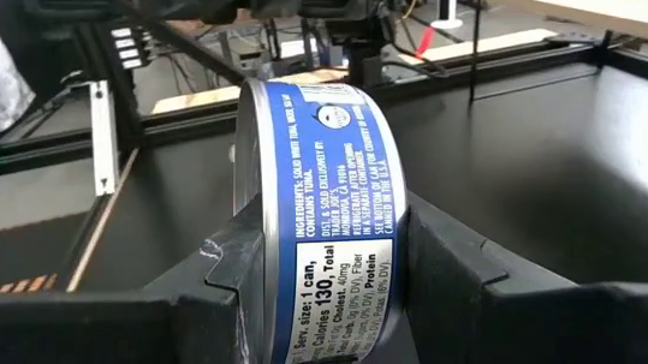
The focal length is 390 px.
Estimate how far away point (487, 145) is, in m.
0.438
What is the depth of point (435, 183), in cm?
39.3
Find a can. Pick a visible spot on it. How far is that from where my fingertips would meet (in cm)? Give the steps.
Where the fingertips would meet: at (342, 211), depth ≈ 10.9 cm
Can: at (317, 154), depth ≈ 9.0 cm
Ahead = object depth − fingertip depth = 9.0 − 10.9 = -1.9 cm
Right of the fingertips ≈ -0.8 cm
Down from the fingertips ≈ -1.6 cm
Straight-line distance = √(ahead² + right² + down²) = √((-1.9)² + (-0.8)² + (-1.6)²) = 2.6 cm
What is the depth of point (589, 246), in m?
0.296
